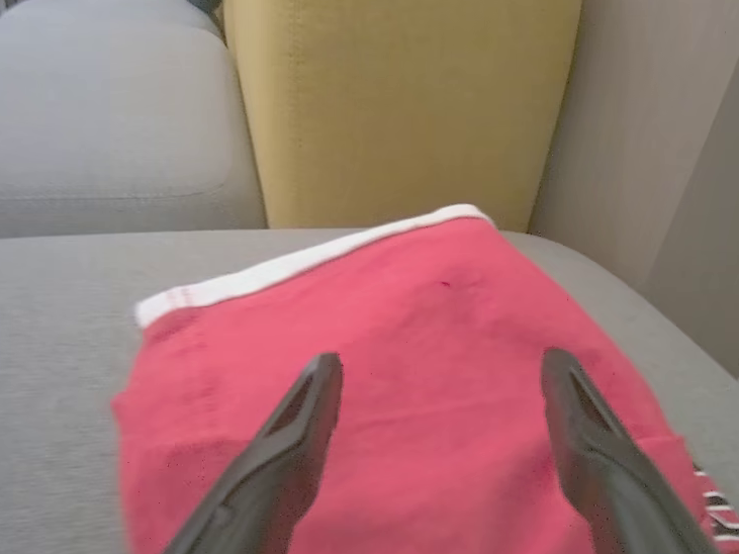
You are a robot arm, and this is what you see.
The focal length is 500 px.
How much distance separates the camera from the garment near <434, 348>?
Approx. 14.6 cm
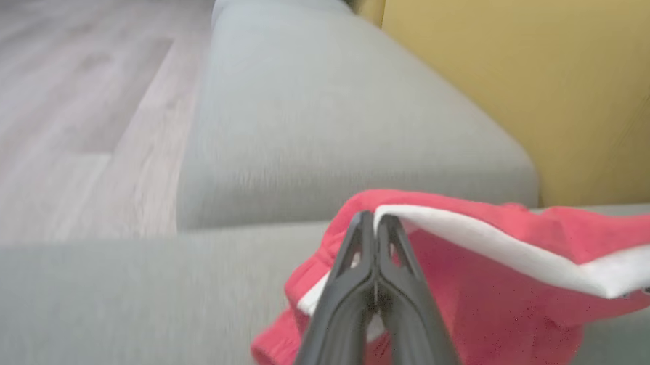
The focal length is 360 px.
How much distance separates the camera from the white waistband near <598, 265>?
Approx. 12.2 cm
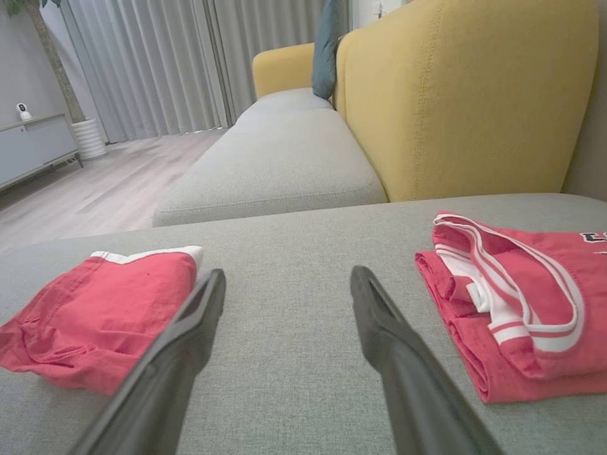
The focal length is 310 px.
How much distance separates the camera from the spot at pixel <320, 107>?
Approx. 173.8 cm
